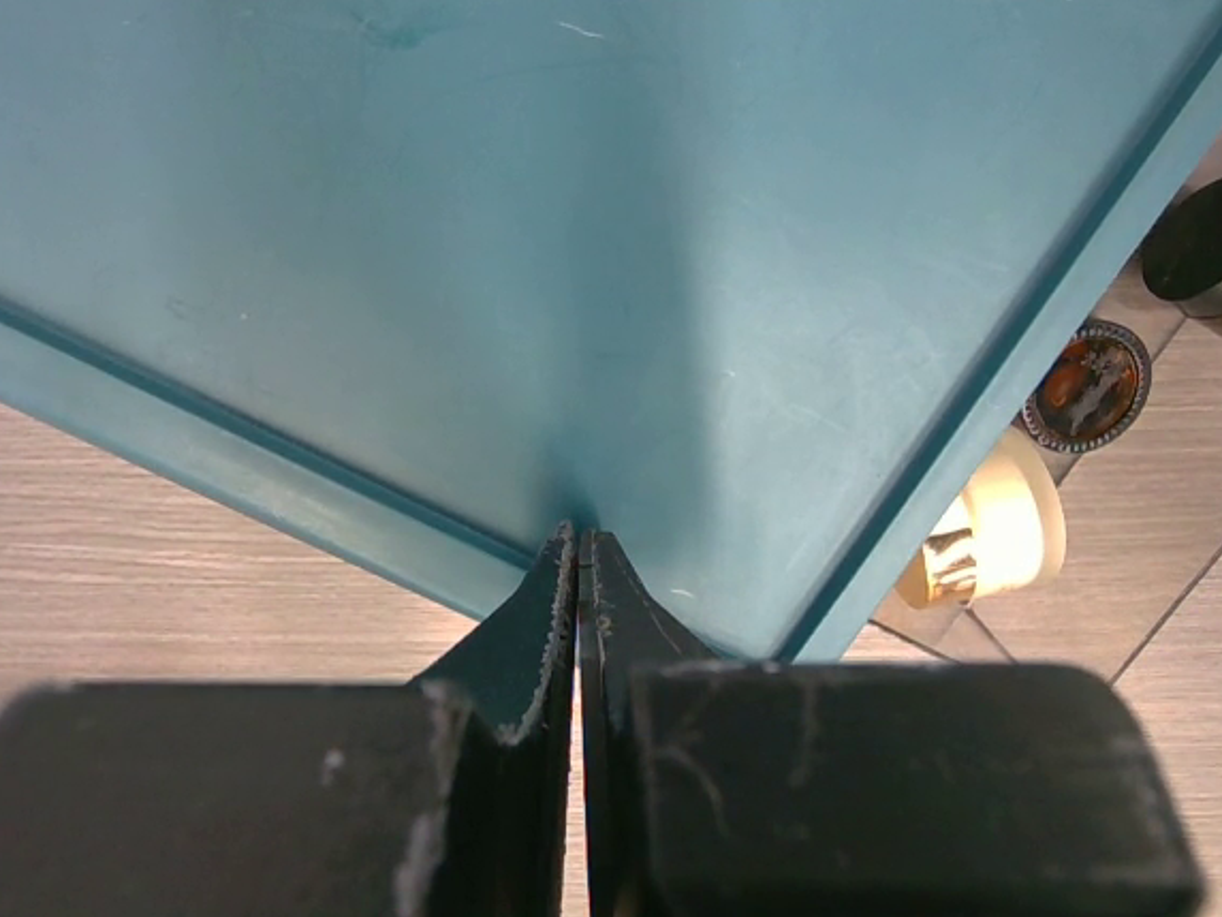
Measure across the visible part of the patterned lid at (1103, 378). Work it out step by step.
Actual span: about 4.5 cm
Edges: (1051, 451), (1136, 333)
Span in the image = sqrt((1136 - 1051)^2 + (451 - 333)^2) = 145 px
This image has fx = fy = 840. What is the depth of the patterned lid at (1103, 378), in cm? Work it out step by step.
Distance from the camera = focal length * actual span / span in the image = 840 * 4.5 / 145 = 26.1 cm
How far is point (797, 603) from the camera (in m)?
0.157
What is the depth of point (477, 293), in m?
0.138
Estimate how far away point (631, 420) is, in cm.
14.5
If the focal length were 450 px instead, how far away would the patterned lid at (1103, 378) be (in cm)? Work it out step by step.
Distance from the camera = focal length * actual span / span in the image = 450 * 4.5 / 145 = 14.0 cm
